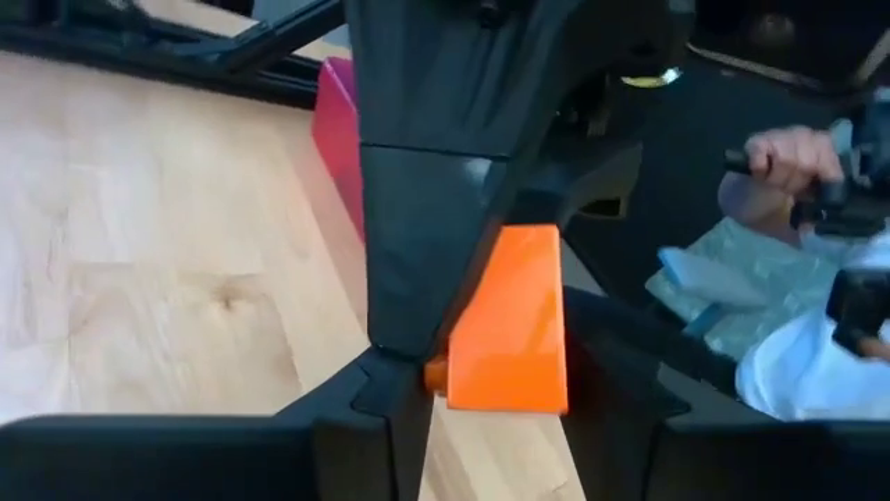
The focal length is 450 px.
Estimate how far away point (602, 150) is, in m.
0.12
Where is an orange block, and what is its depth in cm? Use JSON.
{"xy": [508, 336], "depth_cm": 7.9}
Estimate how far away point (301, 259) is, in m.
0.29
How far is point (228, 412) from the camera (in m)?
0.21
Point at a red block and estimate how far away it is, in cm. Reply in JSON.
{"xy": [335, 120], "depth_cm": 36.9}
